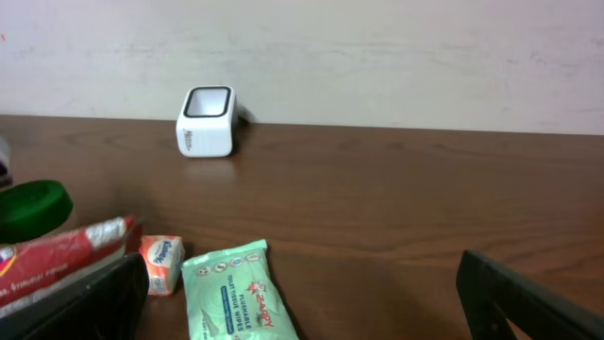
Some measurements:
> Suppose this photo were printed on window glass so it reads correctly from indoors. Seen from outdoors, is the green-lidded jar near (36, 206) to the left or right of the white barcode scanner?
Right
> Does reaching the green-lidded jar with the camera take a longer move than reaching the white barcode scanner?
No
> Would the lens need a shorter focus distance for the white barcode scanner than for the green-lidded jar?
No
> If you flipped this picture across its vertical axis, on which side of the white barcode scanner would the green-lidded jar be: left or right?
Right
